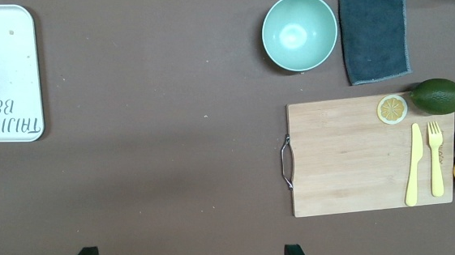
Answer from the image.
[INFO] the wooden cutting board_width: 13 in.
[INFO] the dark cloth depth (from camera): 23 in.
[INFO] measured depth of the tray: 24 in.
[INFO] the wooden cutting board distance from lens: 25 in.
